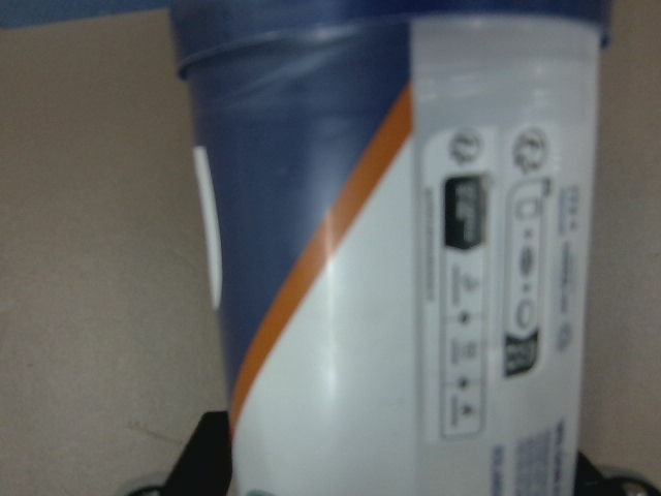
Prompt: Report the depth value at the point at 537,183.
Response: About 2.6 in.

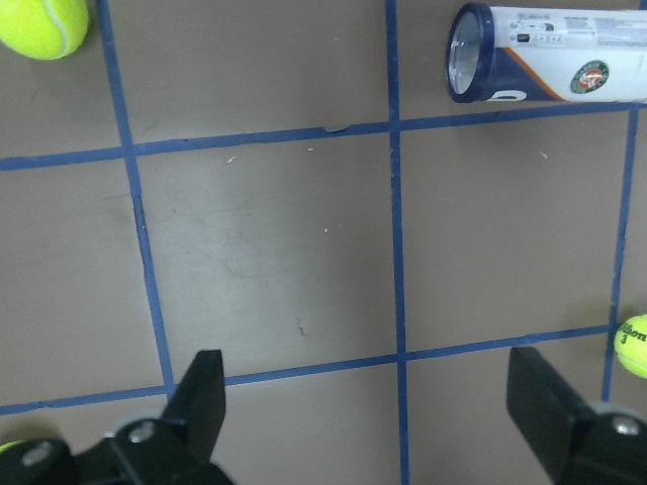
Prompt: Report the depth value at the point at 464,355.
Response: About 20.1 in.

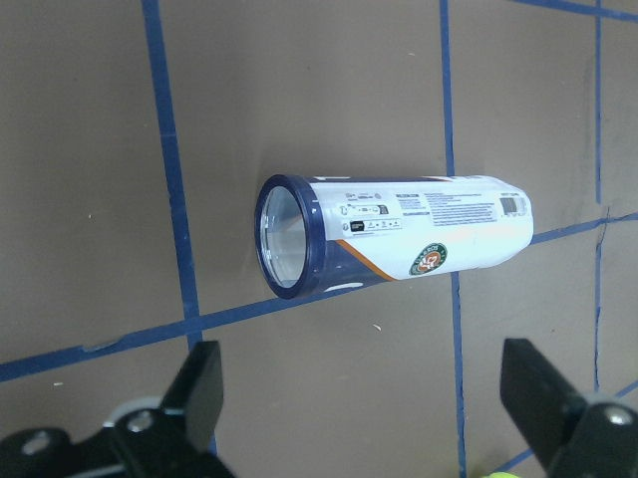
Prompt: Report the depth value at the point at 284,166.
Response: About 13.0 in.

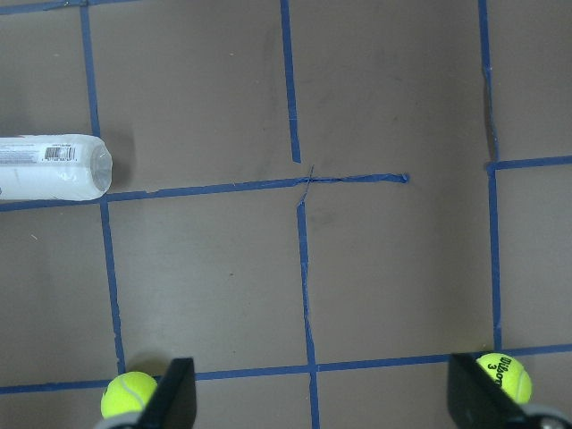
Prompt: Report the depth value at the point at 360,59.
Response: About 19.6 in.

